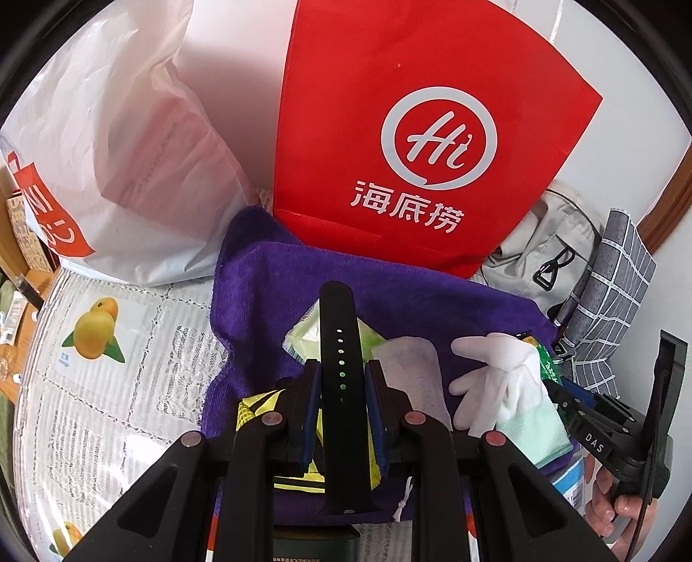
### Of the two, pixel x=416, y=446 and pixel x=328, y=206, which one is farther back?
pixel x=328, y=206

### What's the depth of pixel x=464, y=396 in this frame, in mm? Number only.
213

### Is pixel x=530, y=319 nearer than 500 millimetres to the camera or not?
yes

### depth of pixel x=254, y=277
Report lengths in mm. Number only.
203

### Can you tell me whether pixel x=562, y=241 or pixel x=329, y=99 is closer to the camera?
pixel x=329, y=99

